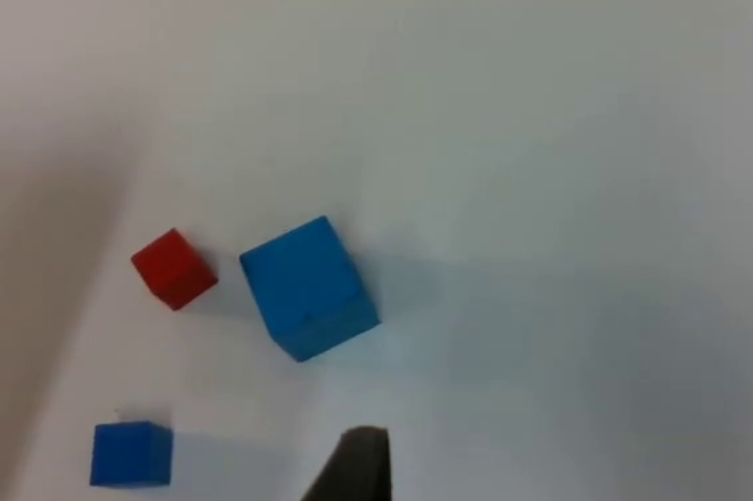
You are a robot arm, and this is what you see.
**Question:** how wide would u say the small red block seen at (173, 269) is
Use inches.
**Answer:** Roughly 1.3 inches.

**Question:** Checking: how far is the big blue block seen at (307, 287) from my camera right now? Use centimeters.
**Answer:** 39.9 centimeters.

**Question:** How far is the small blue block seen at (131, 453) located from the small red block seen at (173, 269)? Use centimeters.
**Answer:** Close to 9.8 centimeters.

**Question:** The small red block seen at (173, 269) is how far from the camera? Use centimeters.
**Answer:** Estimated at 43.6 centimeters.

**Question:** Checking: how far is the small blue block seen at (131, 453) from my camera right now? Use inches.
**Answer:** Depth: 15.7 inches.

